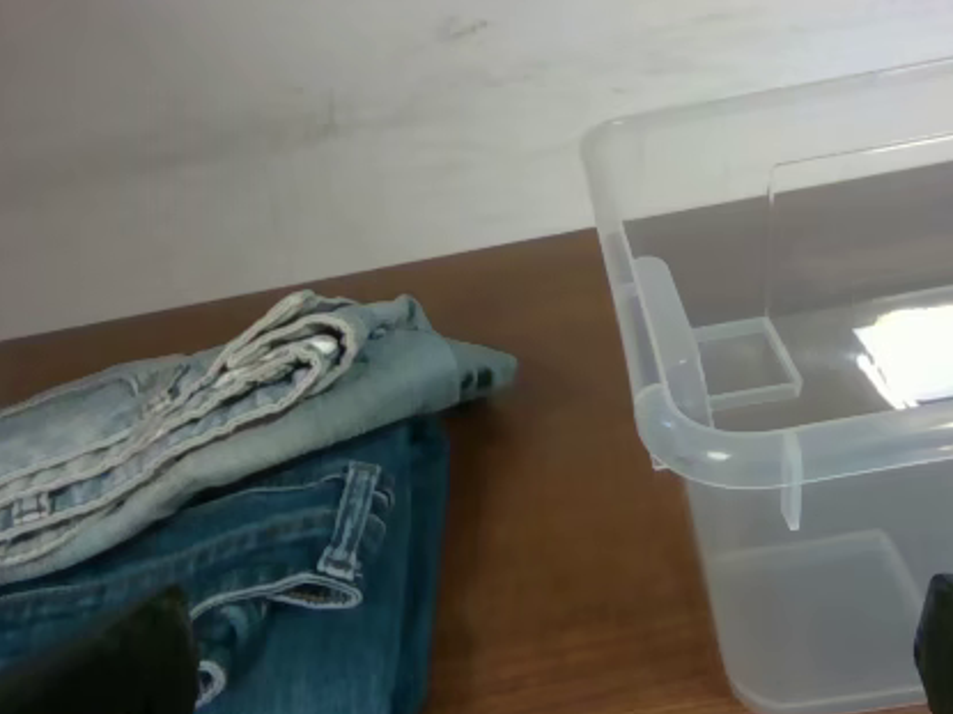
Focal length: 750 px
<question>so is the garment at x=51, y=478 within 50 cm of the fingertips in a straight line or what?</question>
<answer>Yes</answer>
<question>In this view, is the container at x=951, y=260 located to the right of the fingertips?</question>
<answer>Yes</answer>
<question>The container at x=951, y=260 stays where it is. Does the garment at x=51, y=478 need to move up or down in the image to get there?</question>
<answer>Up</answer>
